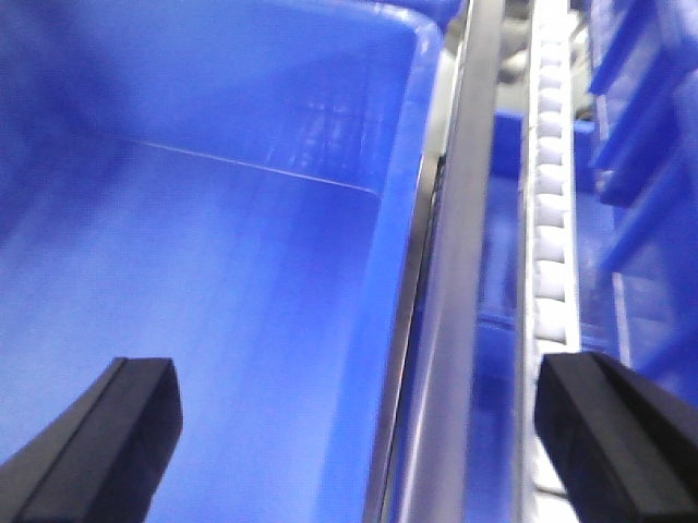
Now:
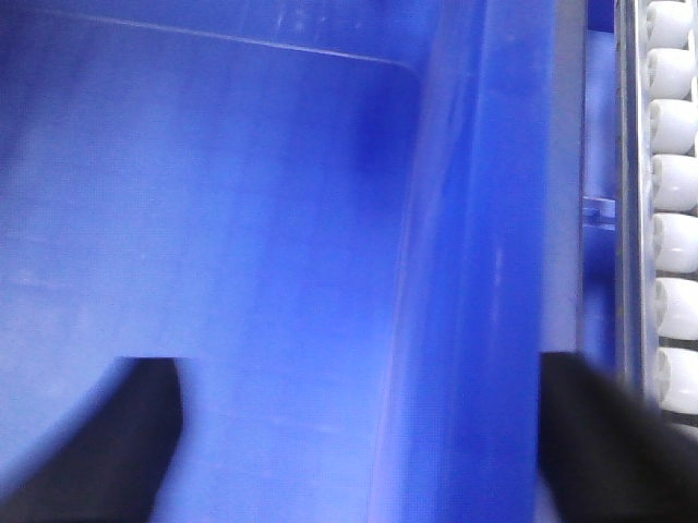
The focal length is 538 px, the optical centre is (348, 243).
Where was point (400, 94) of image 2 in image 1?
[367, 207]
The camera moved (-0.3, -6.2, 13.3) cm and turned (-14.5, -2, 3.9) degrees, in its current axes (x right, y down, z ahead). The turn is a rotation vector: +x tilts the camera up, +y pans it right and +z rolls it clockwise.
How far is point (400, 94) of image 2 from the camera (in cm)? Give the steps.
Match in image 1: (367, 207)
Lens distortion: small
Corrected for the turn = (367, 207) rotated by (14.5, 2, -3.9) degrees = (380, 63)
Disparity in y = 63 - 94 = -31 px
Pixels from centre = 63 - 243 = -180 px
Depth = (focal length × move down - pixels from centre × move ahead) / disparity = (538 × (-6.2) - (-180) × 13.3) / (-31) = (-3335.6 - (-2394)) / (-31) = -941.6 / (-31) = 30.4 cm
